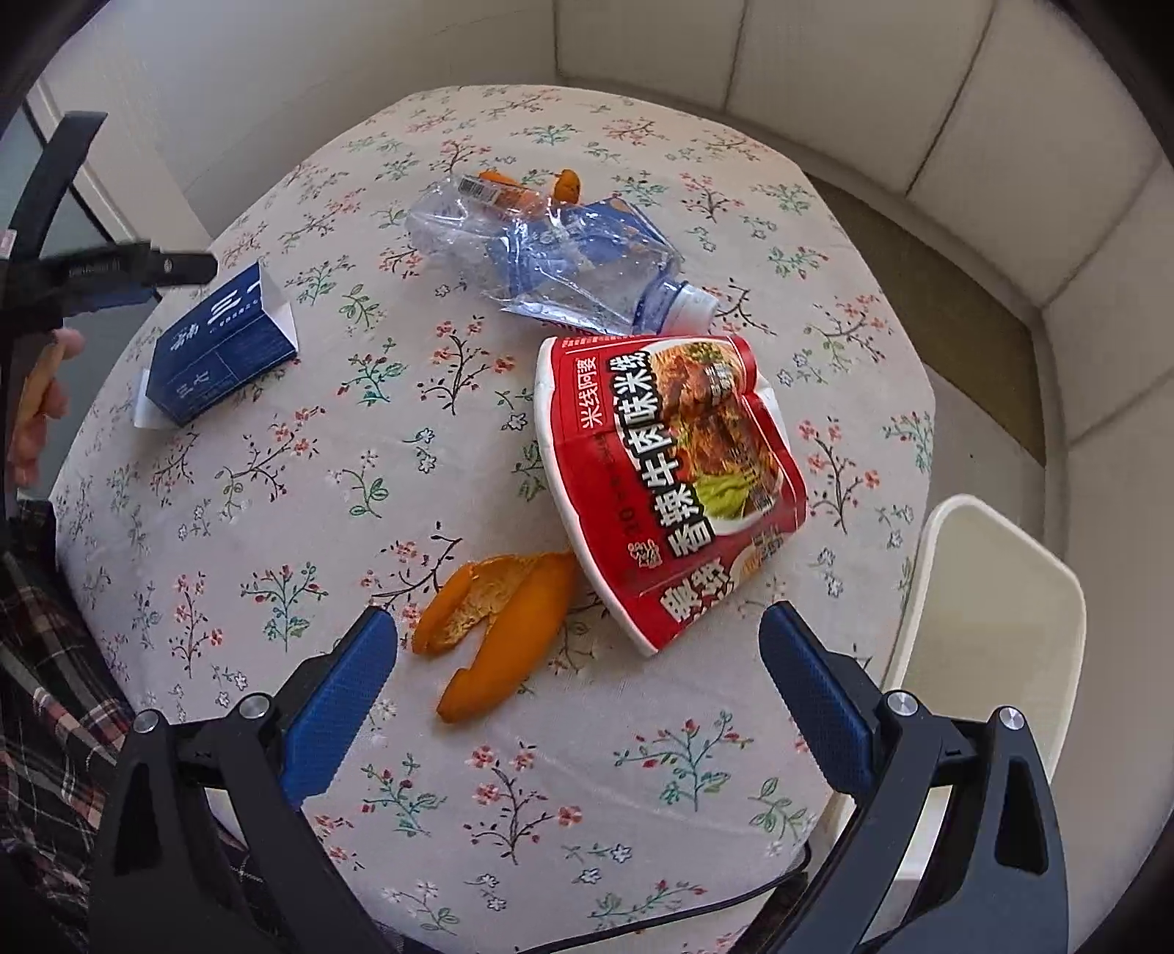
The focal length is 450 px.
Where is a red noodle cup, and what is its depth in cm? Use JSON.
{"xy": [661, 477], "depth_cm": 15.4}
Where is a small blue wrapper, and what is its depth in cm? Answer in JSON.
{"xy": [220, 348], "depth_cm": 19.4}
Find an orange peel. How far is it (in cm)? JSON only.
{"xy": [500, 624], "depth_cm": 16.6}
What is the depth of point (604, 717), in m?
0.17
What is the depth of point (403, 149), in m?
0.30
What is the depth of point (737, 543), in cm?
16.2
